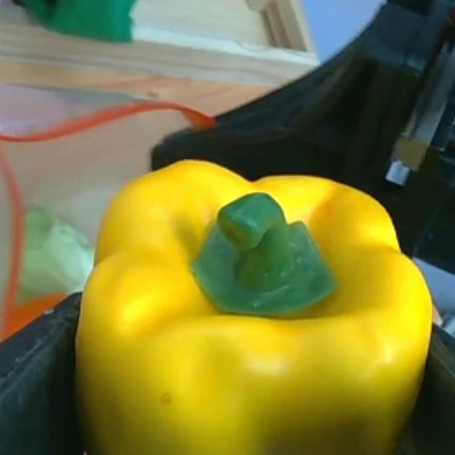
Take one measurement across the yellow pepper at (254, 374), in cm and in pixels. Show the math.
True size ≈ 5.7 cm
Edge pixels: (78, 350), (415, 396)
Size in the image = √((415 − 78)² + (396 − 350)²) = 340 px
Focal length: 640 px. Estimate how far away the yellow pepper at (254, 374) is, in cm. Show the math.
Distance from the camera = focal length × true size ÷ size in the image = 640 × 5.7 ÷ 340 = 10.7 cm
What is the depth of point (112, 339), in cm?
10.1
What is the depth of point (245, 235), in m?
0.104
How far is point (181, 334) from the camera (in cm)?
9.9
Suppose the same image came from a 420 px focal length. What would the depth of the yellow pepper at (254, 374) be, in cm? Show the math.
Distance from the camera = focal length × true size ÷ size in the image = 420 × 5.7 ÷ 340 = 7.0 cm
